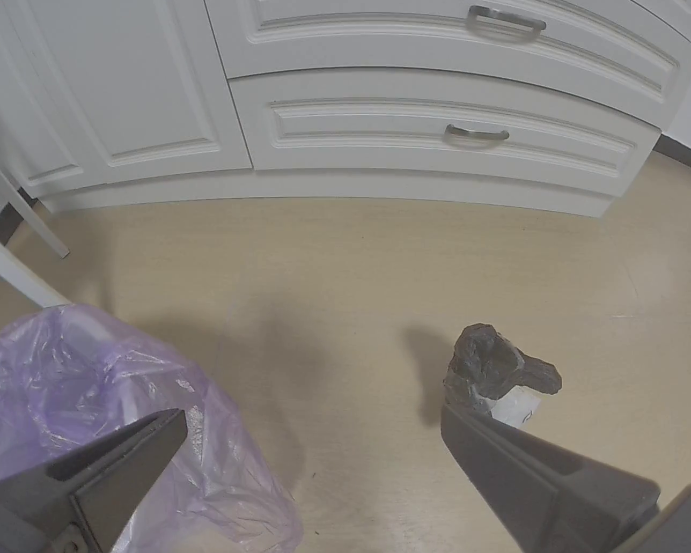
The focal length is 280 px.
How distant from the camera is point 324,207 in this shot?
0.556 m

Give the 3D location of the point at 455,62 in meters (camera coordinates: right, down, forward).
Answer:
(0.163, -0.296, 0.322)

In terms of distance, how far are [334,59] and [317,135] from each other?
0.134m

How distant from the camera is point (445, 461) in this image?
0.307 meters

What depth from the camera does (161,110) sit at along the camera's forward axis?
0.380 m

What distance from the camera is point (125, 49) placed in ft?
0.900

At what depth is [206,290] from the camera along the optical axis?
1.474 feet

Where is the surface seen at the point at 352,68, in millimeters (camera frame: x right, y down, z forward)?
(17, -296, 343)

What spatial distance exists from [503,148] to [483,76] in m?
0.141

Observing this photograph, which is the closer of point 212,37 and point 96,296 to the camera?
point 212,37

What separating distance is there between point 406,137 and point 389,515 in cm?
54.4

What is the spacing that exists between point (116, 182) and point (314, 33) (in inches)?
22.87

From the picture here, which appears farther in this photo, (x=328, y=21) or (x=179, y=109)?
(x=179, y=109)

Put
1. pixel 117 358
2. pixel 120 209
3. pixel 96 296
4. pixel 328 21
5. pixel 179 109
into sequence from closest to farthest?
pixel 117 358, pixel 328 21, pixel 179 109, pixel 96 296, pixel 120 209

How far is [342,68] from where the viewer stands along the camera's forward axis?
0.344 meters

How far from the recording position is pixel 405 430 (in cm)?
33.1

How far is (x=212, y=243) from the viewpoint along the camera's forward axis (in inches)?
20.04

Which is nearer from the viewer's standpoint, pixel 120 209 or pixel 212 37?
pixel 212 37

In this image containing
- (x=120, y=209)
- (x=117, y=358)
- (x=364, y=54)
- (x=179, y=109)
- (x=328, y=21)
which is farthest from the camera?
(x=120, y=209)

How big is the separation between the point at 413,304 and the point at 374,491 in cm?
26.8

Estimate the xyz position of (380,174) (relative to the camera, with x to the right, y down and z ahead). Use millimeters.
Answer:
(69, -192, 513)

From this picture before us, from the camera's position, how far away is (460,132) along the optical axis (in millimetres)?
406

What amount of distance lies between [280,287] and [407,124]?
1.115ft
